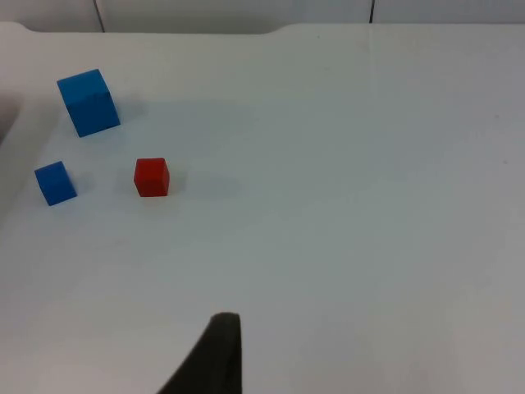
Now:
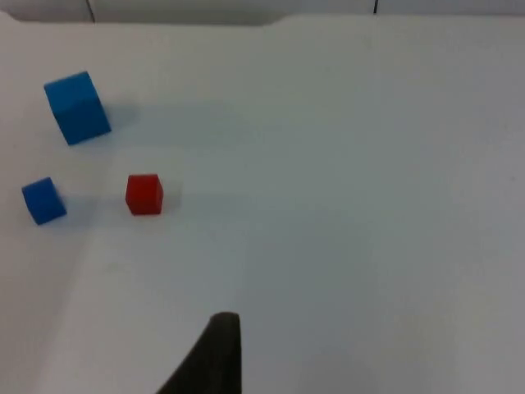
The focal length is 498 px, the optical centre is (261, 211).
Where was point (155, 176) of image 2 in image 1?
[162, 160]
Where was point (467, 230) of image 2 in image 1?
[459, 209]
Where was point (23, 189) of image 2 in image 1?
[36, 171]
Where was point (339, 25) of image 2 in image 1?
[336, 31]
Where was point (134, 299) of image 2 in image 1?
[141, 270]
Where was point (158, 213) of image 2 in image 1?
[165, 194]
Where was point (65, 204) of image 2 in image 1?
[75, 186]
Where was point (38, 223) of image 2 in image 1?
[50, 203]
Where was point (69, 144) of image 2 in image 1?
[79, 135]
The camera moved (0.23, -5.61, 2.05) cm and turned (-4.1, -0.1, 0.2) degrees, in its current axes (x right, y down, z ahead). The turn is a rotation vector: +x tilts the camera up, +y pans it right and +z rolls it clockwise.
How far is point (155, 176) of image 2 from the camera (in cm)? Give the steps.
Match in image 1: (162, 160)
Lens distortion: small
Corrected for the turn = (162, 160) rotated by (4.1, 0.1, -0.2) degrees = (162, 124)
Parallax in y = 124 - 176 = -52 px
Pixels from centre = 124 - 211 = -87 px
Depth = (focal length * move down - pixels from centre * move ahead) / parallax = (498 * (-5.61) - (-87) * 2.05) / (-52) = (-2793.78 - (-178.35)) / (-52) = -2615.43 / (-52) = 50.3 cm
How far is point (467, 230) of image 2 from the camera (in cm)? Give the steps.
Match in image 1: (459, 209)
Lens distortion: small
Corrected for the turn = (459, 209) rotated by (4.1, 0.1, -0.2) degrees = (461, 173)
Parallax in y = 173 - 230 = -57 px
Pixels from centre = 173 - 211 = -38 px
Depth = (focal length * move down - pixels from centre * move ahead) / parallax = (498 * (-5.61) - (-38) * 2.05) / (-57) = (-2793.78 - (-77.9)) / (-57) = -2715.88 / (-57) = 47.6 cm
